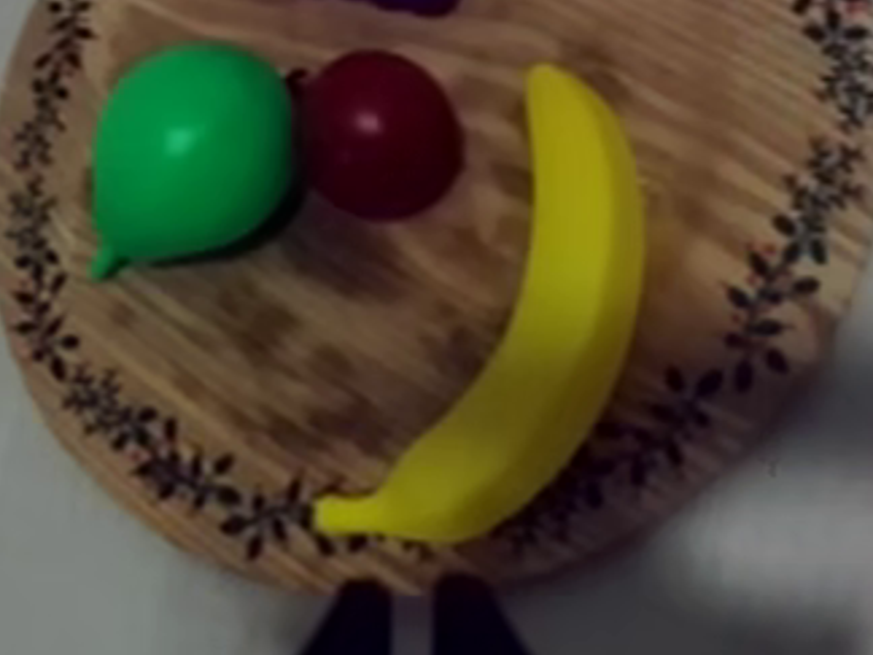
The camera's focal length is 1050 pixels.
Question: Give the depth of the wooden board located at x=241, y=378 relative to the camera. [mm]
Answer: Somewhere near 323 mm.

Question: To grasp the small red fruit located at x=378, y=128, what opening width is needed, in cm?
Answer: It's about 4.6 cm across.

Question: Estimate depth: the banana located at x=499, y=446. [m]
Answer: Its depth is about 0.262 m.

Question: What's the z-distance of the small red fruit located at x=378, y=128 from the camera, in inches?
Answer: 10.9 in, roughly.

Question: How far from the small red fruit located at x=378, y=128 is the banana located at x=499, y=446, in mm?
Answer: About 92 mm apart.

